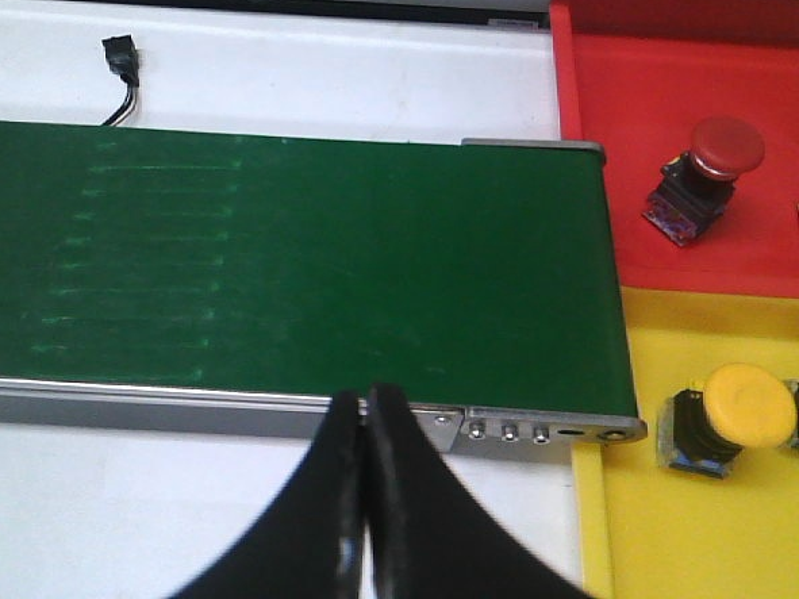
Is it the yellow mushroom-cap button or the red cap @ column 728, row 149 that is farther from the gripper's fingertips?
The red cap.
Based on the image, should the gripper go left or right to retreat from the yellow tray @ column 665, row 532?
Left.
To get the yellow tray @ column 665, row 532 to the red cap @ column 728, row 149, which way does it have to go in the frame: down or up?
Up.
